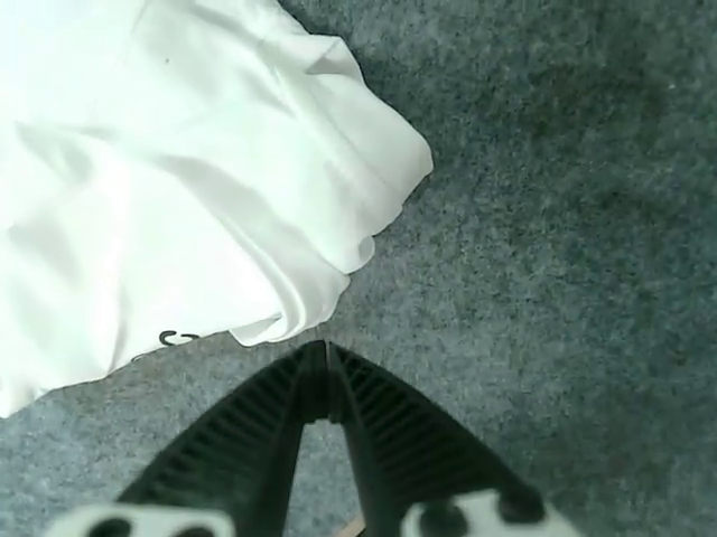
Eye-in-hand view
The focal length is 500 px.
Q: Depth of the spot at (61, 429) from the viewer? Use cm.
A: It's roughly 23.2 centimeters from the lens.
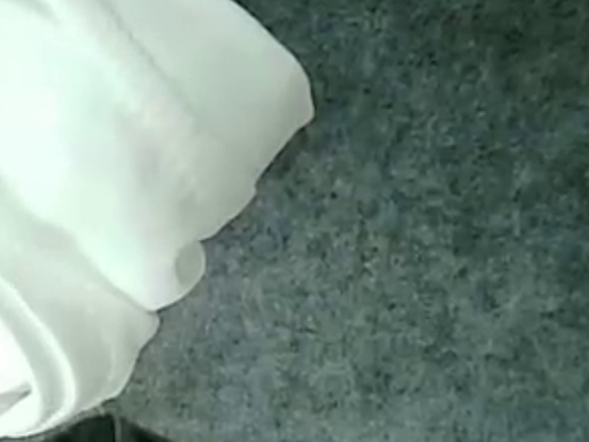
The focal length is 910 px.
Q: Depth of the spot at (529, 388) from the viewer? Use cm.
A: It's roughly 21.4 centimeters from the lens.
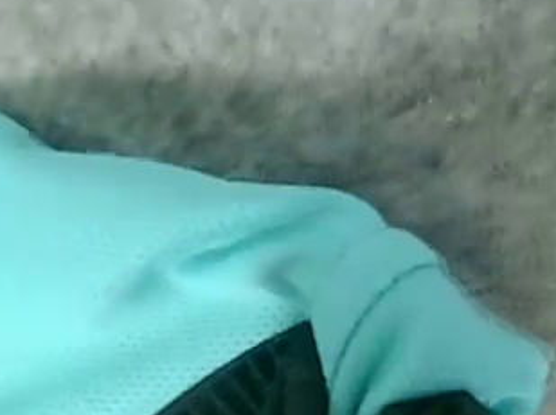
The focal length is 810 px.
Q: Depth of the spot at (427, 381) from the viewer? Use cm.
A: It's roughly 11.6 centimeters from the lens.
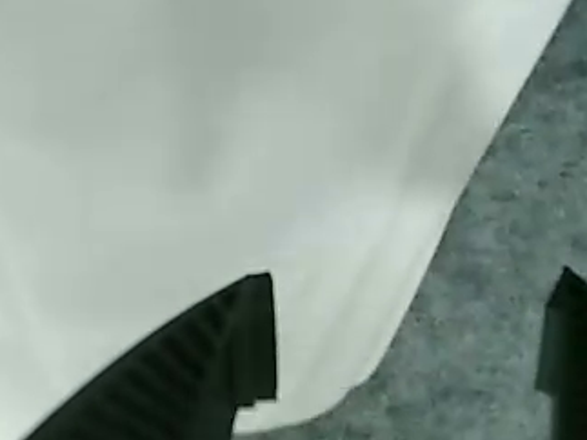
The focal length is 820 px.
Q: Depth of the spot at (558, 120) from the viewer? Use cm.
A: It's roughly 14.6 centimeters from the lens.
